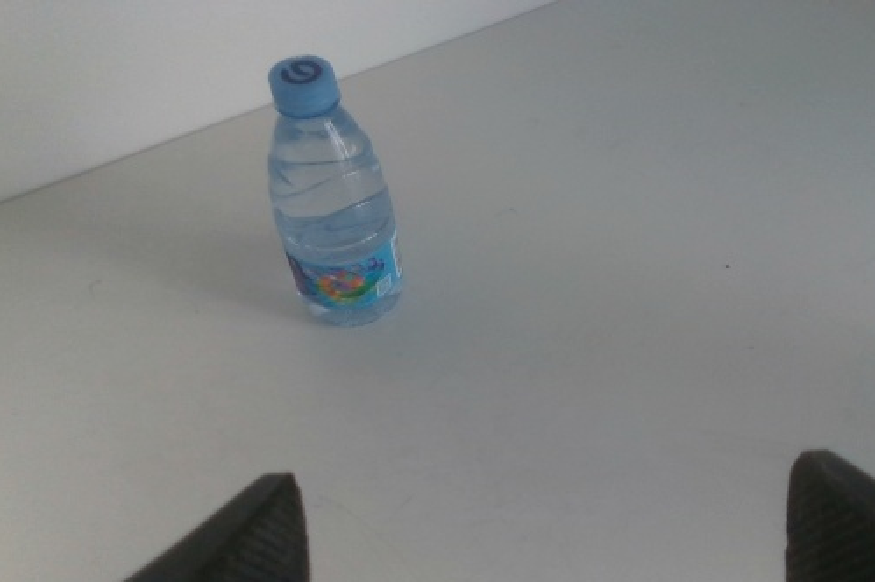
**Question:** Q: how far are the fingertips from the bottle? Give it in inches. Tell me briefly.
**Answer:** Around 13 inches, I'd say.

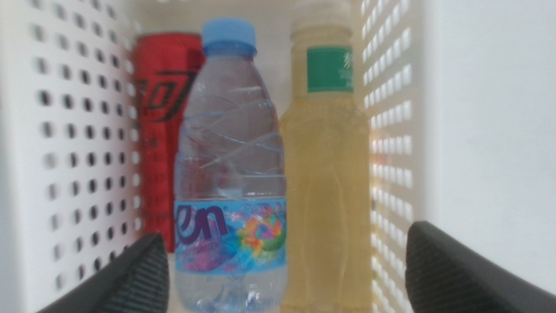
**Question:** Q: how far are the fingertips from the bottle seen at (230, 178)? Give it in inches. Tell me briefly.
**Answer:** Around 4 inches, I'd say.

